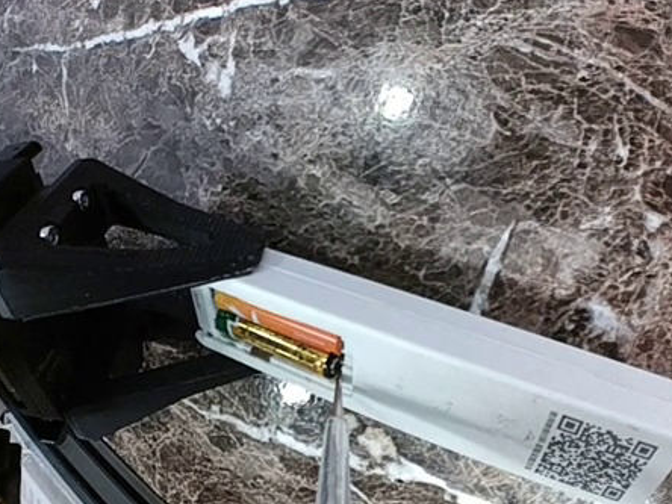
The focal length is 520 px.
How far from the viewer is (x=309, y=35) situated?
0.178 meters

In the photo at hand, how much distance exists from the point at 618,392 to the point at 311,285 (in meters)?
0.083

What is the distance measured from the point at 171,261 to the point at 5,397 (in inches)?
3.47

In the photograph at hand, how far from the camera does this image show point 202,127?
0.669ft

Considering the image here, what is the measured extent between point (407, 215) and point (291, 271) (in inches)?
1.66

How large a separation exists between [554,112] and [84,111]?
230 millimetres

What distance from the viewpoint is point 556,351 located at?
4.54 inches

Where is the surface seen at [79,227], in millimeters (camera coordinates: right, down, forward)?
(-82, -9, 152)

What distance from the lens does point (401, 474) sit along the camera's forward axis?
0.532ft

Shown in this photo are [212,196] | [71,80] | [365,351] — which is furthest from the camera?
[71,80]

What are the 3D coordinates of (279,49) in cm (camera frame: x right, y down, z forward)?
(-2.1, -7.6, 18.5)

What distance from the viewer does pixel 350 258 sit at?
171mm

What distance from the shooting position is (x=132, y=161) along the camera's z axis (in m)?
0.227

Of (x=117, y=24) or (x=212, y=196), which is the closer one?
(x=212, y=196)

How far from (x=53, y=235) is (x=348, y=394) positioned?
0.099 m

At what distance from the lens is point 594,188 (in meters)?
0.132

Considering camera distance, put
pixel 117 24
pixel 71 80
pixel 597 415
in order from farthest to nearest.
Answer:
pixel 71 80
pixel 117 24
pixel 597 415

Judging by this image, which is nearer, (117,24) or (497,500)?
(497,500)

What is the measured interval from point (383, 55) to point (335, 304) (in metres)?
0.086

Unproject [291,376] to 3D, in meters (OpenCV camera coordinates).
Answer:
(-0.014, 0.038, 0.155)

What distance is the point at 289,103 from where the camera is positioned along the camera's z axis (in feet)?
0.598

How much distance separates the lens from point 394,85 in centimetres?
16.2

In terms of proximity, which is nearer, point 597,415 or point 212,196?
point 597,415
